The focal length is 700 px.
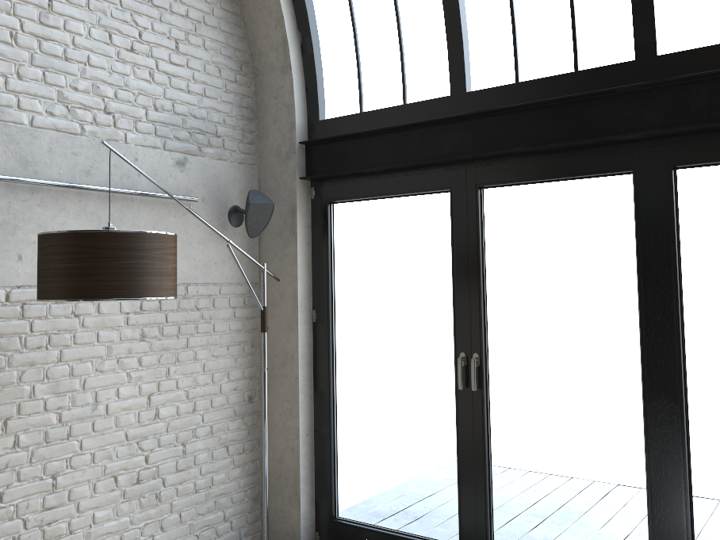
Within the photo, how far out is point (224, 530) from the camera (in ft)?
14.5

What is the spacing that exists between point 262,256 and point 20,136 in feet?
5.77

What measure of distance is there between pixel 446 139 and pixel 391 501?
3.03 metres

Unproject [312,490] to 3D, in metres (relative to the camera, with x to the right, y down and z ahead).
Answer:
(-0.31, 1.42, 4.59)

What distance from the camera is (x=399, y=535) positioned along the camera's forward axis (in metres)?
4.22

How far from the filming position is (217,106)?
442 cm

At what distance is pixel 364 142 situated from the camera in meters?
4.33

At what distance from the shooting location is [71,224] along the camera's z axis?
3.58 meters

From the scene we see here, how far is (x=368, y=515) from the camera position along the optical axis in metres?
5.28

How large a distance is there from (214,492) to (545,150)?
110 inches

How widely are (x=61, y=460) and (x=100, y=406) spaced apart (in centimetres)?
32

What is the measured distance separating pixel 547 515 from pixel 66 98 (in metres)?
4.28

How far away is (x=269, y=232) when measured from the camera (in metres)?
4.66

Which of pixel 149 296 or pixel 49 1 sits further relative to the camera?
pixel 49 1

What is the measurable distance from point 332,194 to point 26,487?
2.37 meters

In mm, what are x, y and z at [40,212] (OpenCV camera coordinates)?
(-1586, -287, 3438)

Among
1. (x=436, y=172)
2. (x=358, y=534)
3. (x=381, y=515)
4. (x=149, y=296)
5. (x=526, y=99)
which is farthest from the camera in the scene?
(x=381, y=515)

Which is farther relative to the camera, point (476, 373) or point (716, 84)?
point (476, 373)

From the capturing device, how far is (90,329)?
367 centimetres

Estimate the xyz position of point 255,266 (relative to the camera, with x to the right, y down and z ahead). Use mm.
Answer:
(-697, -23, 4678)

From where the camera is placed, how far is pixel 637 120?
11.1 ft

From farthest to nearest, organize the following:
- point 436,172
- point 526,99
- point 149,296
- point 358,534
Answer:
point 358,534 → point 436,172 → point 526,99 → point 149,296

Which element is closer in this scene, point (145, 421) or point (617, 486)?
point (145, 421)
